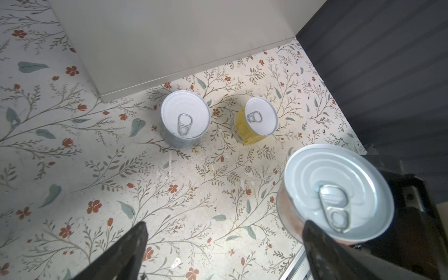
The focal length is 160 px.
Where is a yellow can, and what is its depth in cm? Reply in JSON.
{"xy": [255, 121], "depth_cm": 28.8}
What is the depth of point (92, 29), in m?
0.154
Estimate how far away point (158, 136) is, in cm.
27.3
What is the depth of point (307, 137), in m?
0.417
